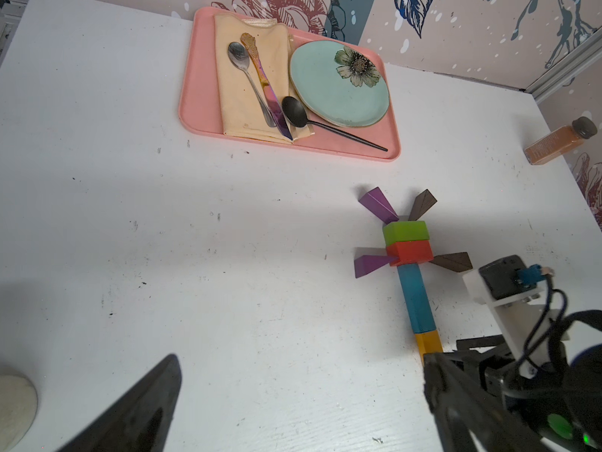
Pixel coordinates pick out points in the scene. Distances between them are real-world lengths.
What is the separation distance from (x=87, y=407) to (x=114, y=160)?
0.863 ft

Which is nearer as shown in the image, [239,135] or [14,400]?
[14,400]

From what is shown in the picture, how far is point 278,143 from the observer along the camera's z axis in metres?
0.40

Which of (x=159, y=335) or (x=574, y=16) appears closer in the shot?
(x=159, y=335)

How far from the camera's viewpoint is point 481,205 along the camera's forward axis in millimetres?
492

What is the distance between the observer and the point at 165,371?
87 mm

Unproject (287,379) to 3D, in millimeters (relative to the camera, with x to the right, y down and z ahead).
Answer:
(-16, 169, 303)

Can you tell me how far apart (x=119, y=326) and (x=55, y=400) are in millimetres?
73

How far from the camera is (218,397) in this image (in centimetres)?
28.0

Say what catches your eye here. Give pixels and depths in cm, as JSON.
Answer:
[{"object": "short green wooden brick", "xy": [406, 231], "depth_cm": 38.7}]

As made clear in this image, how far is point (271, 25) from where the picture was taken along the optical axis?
47.9 cm

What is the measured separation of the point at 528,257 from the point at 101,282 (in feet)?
2.23

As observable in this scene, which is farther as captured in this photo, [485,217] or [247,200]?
[485,217]

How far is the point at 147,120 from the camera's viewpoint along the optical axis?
1.199 ft

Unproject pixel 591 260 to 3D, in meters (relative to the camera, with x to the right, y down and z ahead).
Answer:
(0.603, 0.067, 0.524)

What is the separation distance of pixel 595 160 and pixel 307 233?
2.539 feet

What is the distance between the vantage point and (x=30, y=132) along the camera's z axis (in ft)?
1.05

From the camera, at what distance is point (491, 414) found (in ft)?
0.22
